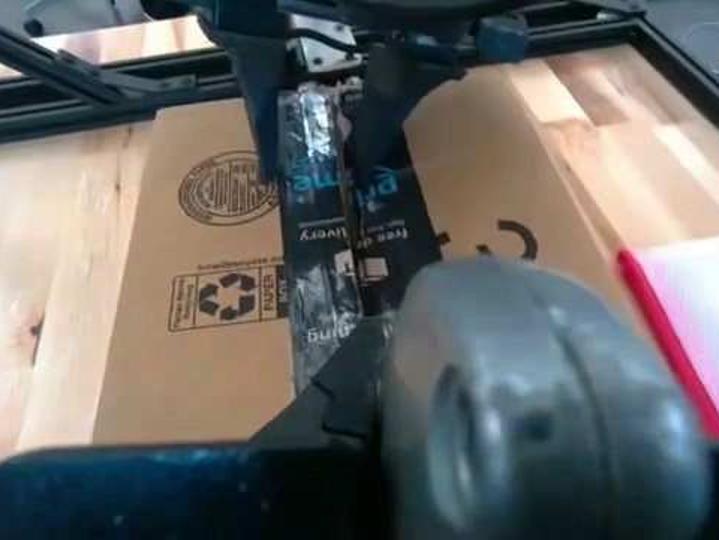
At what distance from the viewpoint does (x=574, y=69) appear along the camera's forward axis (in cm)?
44.4

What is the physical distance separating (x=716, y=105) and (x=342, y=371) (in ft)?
1.539

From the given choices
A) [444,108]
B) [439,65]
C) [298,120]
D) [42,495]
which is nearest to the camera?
[42,495]

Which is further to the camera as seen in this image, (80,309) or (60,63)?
(60,63)

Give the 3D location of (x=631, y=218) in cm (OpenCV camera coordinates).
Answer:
(19.5, -3.7, 33.5)

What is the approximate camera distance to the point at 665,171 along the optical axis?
36.0 centimetres

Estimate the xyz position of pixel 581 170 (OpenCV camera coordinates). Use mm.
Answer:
(173, -77, 365)

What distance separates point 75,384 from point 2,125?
269 millimetres

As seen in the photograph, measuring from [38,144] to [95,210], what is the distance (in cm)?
10.9

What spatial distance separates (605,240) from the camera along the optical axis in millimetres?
325

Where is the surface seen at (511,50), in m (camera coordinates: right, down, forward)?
(0.078, -0.112, 0.242)

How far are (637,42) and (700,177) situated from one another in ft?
0.620

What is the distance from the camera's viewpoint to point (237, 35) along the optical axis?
20.7 cm

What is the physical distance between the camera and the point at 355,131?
0.916ft

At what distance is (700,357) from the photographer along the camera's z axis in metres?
0.272

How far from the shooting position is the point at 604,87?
1.398 feet

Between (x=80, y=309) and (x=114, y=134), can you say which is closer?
(x=80, y=309)

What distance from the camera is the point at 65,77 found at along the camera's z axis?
41.3cm

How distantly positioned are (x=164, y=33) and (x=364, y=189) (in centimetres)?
36.5

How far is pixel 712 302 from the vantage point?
0.958 ft

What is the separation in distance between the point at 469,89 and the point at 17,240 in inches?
13.89

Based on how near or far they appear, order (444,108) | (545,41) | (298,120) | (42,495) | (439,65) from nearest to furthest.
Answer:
(42,495), (439,65), (298,120), (444,108), (545,41)

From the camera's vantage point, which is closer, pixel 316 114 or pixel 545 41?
pixel 316 114
